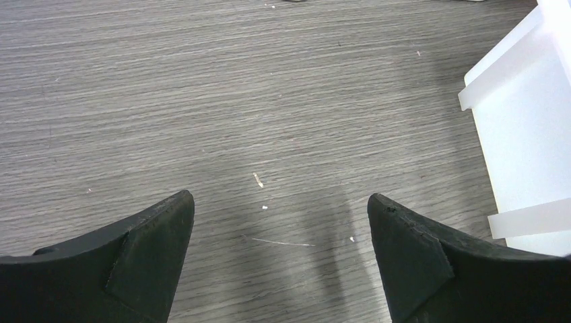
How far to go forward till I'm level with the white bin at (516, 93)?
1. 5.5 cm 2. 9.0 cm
1
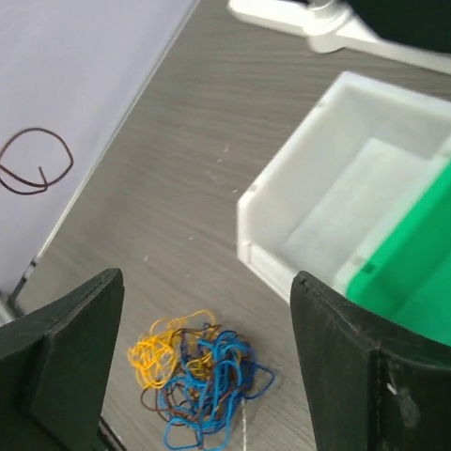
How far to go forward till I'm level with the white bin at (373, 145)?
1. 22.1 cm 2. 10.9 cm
1
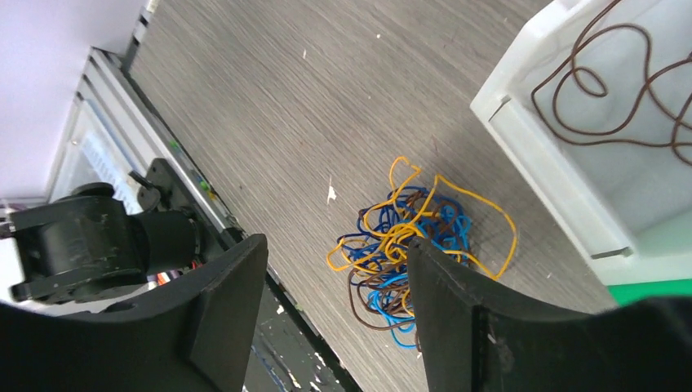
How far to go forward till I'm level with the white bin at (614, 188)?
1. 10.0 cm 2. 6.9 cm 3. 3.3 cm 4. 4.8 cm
4
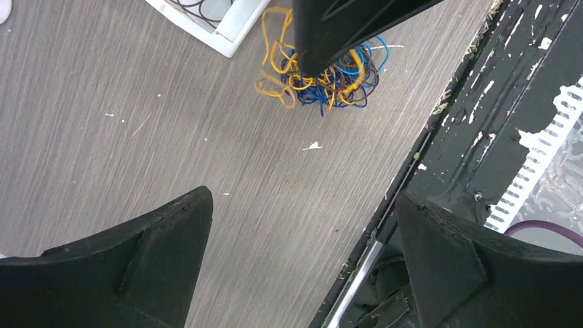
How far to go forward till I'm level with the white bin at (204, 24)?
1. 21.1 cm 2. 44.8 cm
1
